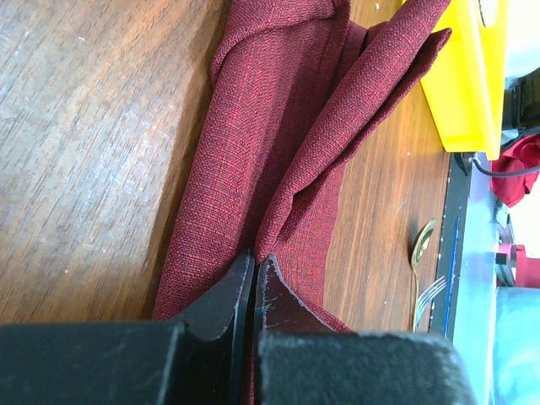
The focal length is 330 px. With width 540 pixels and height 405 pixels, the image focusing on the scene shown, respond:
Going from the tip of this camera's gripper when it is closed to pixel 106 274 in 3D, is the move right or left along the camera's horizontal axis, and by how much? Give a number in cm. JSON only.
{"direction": "left", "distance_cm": 4.7}

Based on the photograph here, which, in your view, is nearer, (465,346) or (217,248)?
(217,248)

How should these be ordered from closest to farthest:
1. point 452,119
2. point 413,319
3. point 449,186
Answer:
point 413,319 < point 452,119 < point 449,186

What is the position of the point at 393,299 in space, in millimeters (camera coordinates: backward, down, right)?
(-308, 88, 111)

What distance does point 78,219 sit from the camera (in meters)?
0.100

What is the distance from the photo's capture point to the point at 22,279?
0.294 ft

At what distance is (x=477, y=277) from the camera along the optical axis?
2.126ft

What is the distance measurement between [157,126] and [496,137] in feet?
1.473

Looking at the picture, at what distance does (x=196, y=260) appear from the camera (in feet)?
0.392

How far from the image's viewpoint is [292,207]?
14.7 centimetres

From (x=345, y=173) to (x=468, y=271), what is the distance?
1.563ft

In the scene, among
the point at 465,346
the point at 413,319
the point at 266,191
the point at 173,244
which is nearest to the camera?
the point at 173,244

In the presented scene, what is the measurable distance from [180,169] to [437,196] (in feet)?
1.270

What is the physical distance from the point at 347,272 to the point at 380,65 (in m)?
0.146

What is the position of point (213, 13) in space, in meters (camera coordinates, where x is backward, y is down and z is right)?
(-0.139, -0.082, -0.027)

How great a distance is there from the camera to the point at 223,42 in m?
0.132

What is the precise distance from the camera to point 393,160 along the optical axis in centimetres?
30.4

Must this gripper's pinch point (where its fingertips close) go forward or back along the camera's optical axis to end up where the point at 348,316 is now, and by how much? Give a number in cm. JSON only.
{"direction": "forward", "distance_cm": 9.1}

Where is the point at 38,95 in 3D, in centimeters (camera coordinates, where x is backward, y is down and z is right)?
(-9.2, -3.1, -6.7)

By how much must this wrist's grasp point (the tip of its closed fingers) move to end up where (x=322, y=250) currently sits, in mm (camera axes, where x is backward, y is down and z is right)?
(-28, 0, 33)

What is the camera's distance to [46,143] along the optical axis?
0.094 meters

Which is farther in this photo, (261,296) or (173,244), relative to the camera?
(173,244)

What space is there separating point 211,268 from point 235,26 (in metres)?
0.097

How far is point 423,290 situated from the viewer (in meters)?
0.381

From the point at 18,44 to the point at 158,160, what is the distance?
5.0 centimetres

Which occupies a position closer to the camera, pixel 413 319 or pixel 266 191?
pixel 266 191

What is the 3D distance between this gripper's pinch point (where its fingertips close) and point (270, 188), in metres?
0.033
